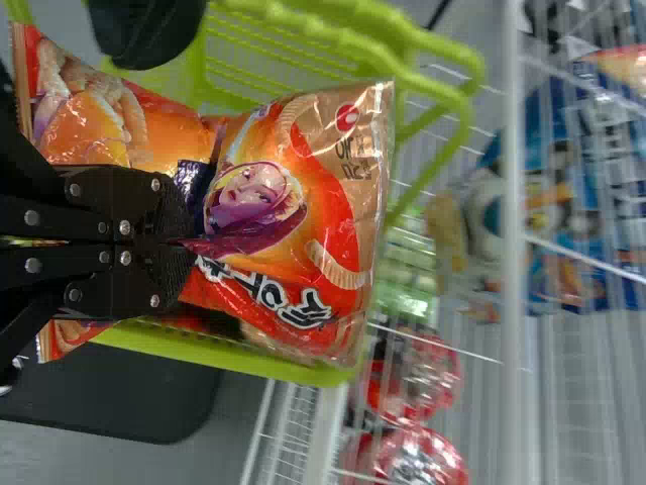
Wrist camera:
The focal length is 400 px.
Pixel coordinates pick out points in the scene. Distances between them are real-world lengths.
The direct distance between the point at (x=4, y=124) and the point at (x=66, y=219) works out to 26 millimetres.
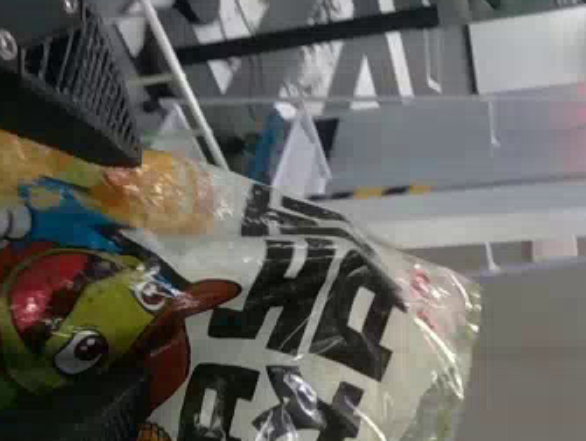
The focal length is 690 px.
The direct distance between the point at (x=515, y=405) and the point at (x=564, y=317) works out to 286 millimetres.
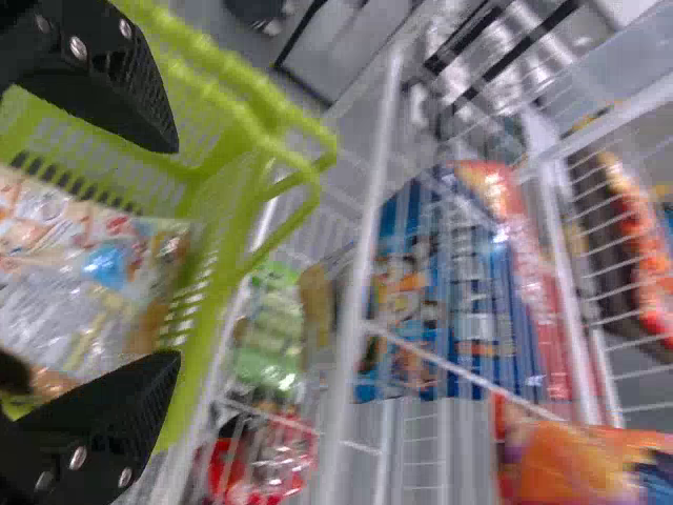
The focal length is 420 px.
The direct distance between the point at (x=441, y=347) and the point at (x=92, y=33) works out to 375 millimetres.
